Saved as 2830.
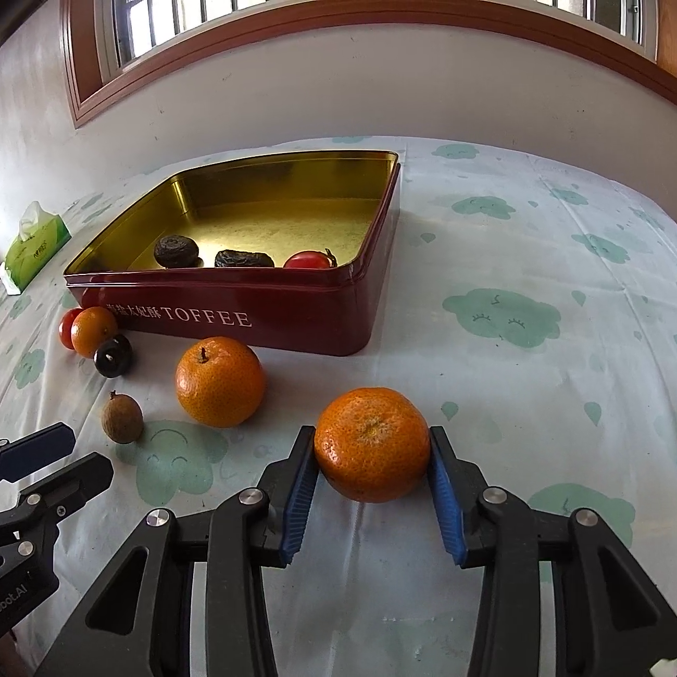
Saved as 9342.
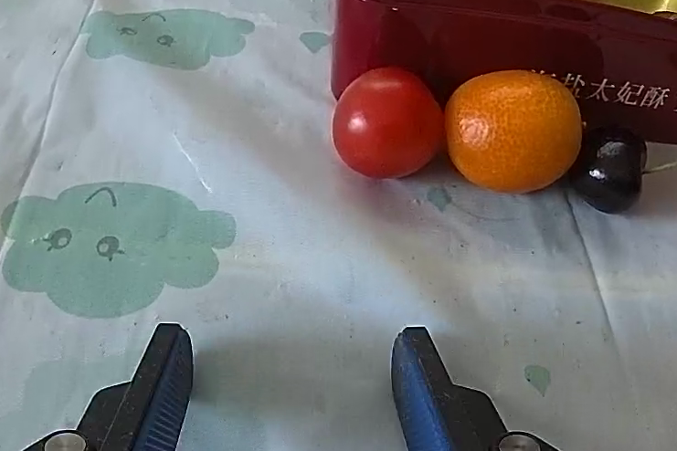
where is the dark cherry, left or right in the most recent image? right
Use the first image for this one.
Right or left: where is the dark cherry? left
